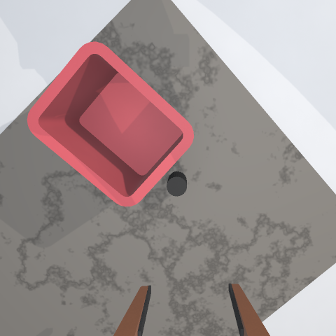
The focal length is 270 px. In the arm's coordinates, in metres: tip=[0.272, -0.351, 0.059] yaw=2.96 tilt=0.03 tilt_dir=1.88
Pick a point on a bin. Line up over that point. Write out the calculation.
Bin: at (110, 124)
Where the gripper would land: (187, 211)
Offset right in the picture ≈ -0.071 m
Offset up in the picture ≈ 0.087 m
Picture right, in the arm's axes = (cos(yaw), sin(yaw)) = (cos(2.96), sin(2.96)) = (-0.984, 0.181)
Picture up, in the arm's axes = (-sin(yaw), cos(yaw)) = (-0.181, -0.984)
Move = offset right × picture right + offset up × picture up = -0.071 × (-0.984, 0.181) + 0.087 × (-0.181, -0.984) = (0.054, -0.098) m
Target = tip + move = (0.272, -0.351) + (0.054, -0.098) = (0.326, -0.449) m
Length of the move = √(0.054² + (-0.098)²) = 0.112 m
Already lined up (within 0.02 m)? 0.112 ≥ 0.02, so no
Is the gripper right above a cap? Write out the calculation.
Cap: at (176, 183)
Where the gripper would land: (187, 211)
Offset right in the picture ≈ -0.009 m
Offset up in the picture ≈ 0.035 m
Picture right, in the arm's axes = (cos(yaw), sin(yaw)) = (cos(2.96), sin(2.96)) = (-0.984, 0.181)
Picture up, in the arm's axes = (-sin(yaw), cos(yaw)) = (-0.181, -0.984)
Move = offset right × picture right + offset up × picture up = -0.009 × (-0.984, 0.181) + 0.035 × (-0.181, -0.984) = (0.003, -0.036) m
Target = tip + move = (0.272, -0.351) + (0.003, -0.036) = (0.275, -0.387) m
Length of the move = √(0.003² + (-0.036)²) = 0.036 m
Lined up (within 0.02 m)? 0.036 ≥ 0.02, so no
